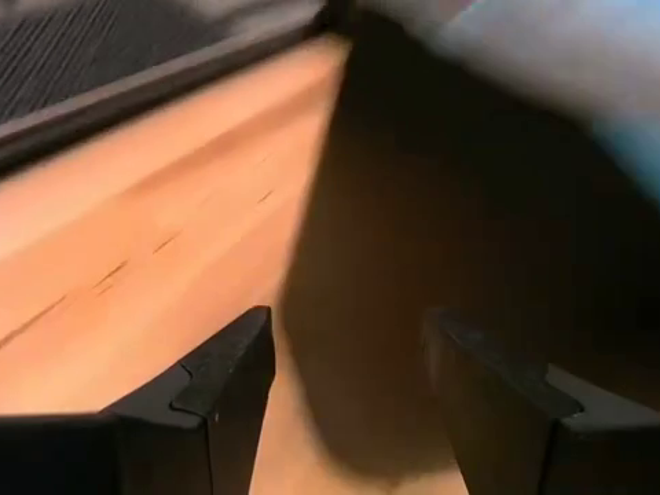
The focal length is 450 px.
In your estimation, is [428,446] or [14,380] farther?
[428,446]

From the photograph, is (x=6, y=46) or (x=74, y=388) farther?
(x=6, y=46)

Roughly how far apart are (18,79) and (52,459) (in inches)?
26.64

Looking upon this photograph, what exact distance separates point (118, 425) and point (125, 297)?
0.855 ft

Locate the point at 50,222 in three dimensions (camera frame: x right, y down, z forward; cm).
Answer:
(-18.2, -1.7, 28.1)

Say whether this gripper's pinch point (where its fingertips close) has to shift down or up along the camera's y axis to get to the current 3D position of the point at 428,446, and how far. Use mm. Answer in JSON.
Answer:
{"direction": "down", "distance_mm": 109}

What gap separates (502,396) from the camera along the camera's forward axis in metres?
0.071

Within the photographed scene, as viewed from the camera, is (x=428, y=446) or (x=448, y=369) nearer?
(x=448, y=369)

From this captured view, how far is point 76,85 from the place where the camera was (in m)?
0.576

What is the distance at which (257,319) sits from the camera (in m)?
0.095

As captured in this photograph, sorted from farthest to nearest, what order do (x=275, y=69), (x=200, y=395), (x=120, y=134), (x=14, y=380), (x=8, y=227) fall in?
1. (x=275, y=69)
2. (x=120, y=134)
3. (x=8, y=227)
4. (x=14, y=380)
5. (x=200, y=395)

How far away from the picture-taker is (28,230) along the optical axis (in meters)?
0.272

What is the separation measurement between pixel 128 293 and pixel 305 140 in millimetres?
229

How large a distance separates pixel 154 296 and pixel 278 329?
0.273ft

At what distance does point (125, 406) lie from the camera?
5.9cm

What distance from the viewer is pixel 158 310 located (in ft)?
0.902

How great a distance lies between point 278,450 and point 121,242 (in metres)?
0.167

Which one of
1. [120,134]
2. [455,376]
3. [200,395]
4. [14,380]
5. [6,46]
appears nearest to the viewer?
[200,395]

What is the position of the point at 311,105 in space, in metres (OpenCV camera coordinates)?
(-0.020, -0.149, 0.468)

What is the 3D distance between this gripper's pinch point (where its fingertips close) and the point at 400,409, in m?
0.213

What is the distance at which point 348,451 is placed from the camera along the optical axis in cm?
26.9

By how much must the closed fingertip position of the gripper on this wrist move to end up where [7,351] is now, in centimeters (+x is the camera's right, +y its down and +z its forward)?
(-17.8, 3.6, 11.9)

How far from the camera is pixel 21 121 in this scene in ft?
1.008

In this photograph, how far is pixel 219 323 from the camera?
28.6 cm

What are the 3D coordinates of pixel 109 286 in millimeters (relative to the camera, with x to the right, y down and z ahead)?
(-138, 24, 271)

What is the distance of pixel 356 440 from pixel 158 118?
0.297 m

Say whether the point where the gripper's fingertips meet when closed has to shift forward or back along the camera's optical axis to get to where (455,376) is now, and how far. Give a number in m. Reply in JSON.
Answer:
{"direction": "back", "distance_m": 0.023}
